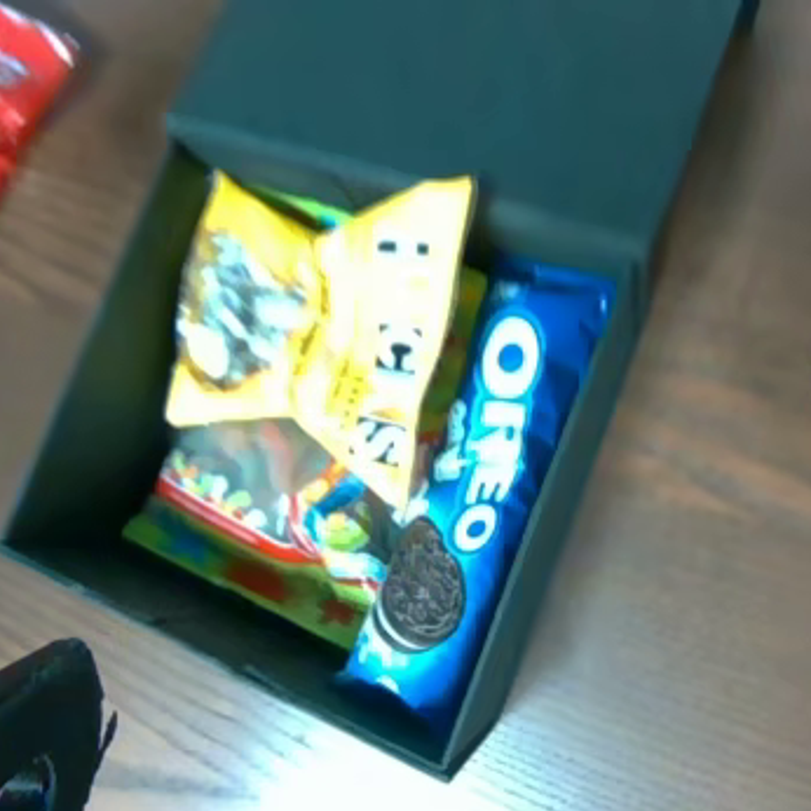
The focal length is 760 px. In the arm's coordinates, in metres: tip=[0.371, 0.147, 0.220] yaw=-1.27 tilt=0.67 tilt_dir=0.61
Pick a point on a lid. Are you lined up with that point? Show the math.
Lid: pixel (537, 94)
Going straight down, the gripper lands at: (591, 613)
Error right in the image ≈ -0.007 m
Error up in the image ≈ 0.182 m
Image right, in the arm's axes = (cos(yaw), sin(yaw)) = (cos(-1.27), sin(-1.27)) = (0.296, -0.955)
Image up, in the arm's axes = (-sin(yaw), cos(yaw)) = (0.955, 0.296)
Move = error right × image right + error up × image up = -0.007 × (0.296, -0.955) + 0.182 × (0.955, 0.296) = (0.172, 0.061) m
New position = tip + move = (0.371, 0.147) + (0.172, 0.061) = (0.543, 0.208) m
Length of the move = √(0.172² + 0.061²) = 0.182 m
Lined up (within 0.02 m)? 0.182 ≥ 0.02, so no
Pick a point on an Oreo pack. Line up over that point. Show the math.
Oreo pack: pixel (462, 519)
Going straight down, the gripper lands at: (591, 613)
Error right in the image ≈ -0.040 m
Error up in the image ≈ 0.034 m
Image right, in the arm's axes = (cos(yaw), sin(yaw)) = (cos(-1.27), sin(-1.27)) = (0.296, -0.955)
Image up, in the arm's axes = (-sin(yaw), cos(yaw)) = (0.955, 0.296)
Move = error right × image right + error up × image up = -0.040 × (0.296, -0.955) + 0.034 × (0.955, 0.296) = (0.021, 0.048) m
New position = tip + move = (0.371, 0.147) + (0.021, 0.048) = (0.392, 0.195) m
Length of the move = √(0.021² + 0.048²) = 0.052 m
Lined up already (within 0.02 m)? 0.052 ≥ 0.02, so no
